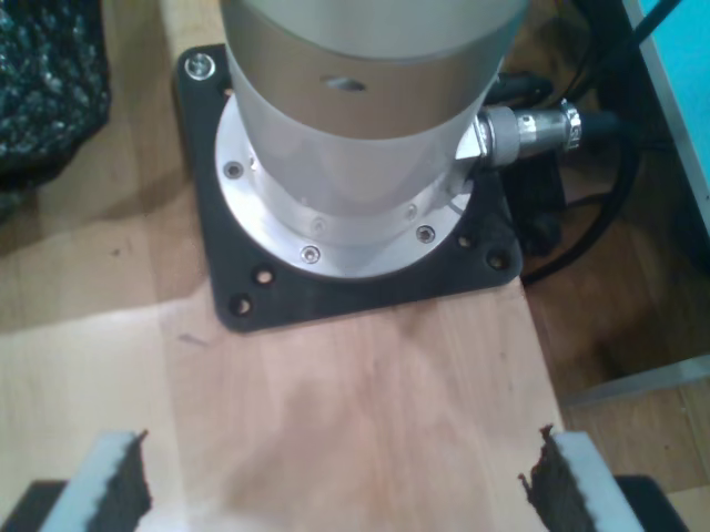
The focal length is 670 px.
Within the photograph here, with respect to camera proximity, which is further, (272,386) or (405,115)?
(272,386)

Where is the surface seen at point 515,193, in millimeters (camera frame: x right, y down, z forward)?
(79, -38, 335)

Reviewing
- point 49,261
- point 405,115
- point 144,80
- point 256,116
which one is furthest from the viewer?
point 144,80

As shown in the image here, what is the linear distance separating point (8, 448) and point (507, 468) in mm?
212

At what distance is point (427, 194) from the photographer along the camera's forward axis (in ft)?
0.946

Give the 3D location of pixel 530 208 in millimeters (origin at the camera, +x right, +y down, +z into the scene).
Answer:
(83, -30, 323)

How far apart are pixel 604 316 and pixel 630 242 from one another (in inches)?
5.43

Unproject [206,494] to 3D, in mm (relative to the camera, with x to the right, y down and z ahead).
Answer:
(-63, 94, 286)

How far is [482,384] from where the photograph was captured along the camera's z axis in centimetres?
30.7

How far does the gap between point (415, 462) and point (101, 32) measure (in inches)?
8.36

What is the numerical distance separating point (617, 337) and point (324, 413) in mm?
879

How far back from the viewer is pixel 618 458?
1.005 m

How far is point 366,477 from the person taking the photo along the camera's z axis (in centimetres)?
29.2

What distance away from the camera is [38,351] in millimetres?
297

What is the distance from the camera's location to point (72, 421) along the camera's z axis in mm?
290

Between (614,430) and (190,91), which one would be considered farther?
(614,430)

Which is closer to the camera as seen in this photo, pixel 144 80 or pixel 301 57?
pixel 301 57

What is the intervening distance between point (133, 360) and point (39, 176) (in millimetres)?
97

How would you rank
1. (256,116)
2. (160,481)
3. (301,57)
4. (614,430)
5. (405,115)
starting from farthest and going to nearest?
(614,430), (160,481), (256,116), (405,115), (301,57)

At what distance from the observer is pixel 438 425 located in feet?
0.986

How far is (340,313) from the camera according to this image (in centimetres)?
30.7

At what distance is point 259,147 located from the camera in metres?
0.253

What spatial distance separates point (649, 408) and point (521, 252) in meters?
0.821
